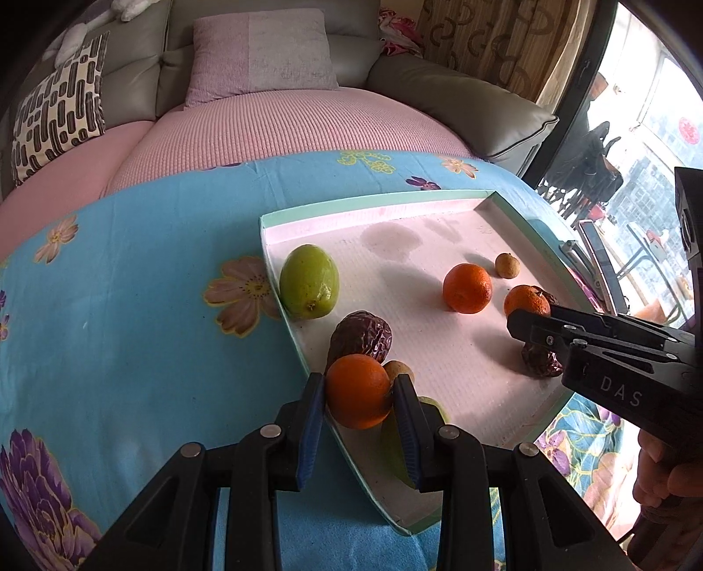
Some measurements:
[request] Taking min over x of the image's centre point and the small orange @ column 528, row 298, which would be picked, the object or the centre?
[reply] the centre
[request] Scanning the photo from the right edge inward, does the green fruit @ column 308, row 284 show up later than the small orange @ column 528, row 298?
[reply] yes
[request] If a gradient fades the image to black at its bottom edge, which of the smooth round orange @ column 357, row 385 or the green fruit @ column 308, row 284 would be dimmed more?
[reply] the smooth round orange
